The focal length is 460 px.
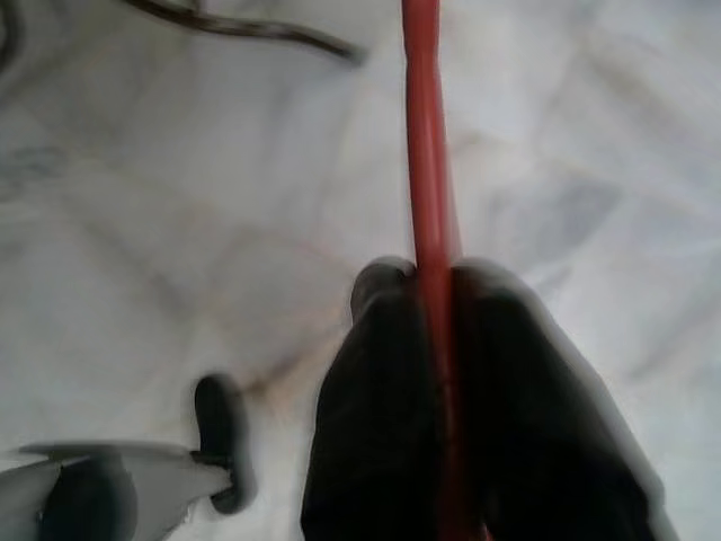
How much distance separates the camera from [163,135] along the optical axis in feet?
2.724

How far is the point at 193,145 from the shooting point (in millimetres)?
806

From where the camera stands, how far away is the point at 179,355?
63.9 cm

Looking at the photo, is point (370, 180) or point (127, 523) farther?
point (370, 180)

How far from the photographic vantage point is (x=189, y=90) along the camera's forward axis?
826 mm

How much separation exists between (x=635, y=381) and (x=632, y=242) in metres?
0.191

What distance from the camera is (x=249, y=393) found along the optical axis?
24.45 inches

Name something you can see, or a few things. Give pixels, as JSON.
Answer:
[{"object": "red hanger", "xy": [423, 135]}]

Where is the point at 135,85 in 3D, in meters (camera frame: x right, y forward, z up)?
(-0.422, 0.847, 0.335)

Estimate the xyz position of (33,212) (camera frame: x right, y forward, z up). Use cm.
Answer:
(-60.9, 83.9, 9.7)

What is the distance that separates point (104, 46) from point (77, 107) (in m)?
0.125

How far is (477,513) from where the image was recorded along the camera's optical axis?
0.218ft

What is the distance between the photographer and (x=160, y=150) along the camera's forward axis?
827mm

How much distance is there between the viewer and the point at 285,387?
62.0 centimetres

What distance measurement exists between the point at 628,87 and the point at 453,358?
29.15 inches

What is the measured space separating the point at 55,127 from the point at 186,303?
0.486 meters

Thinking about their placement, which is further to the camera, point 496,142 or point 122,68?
point 122,68
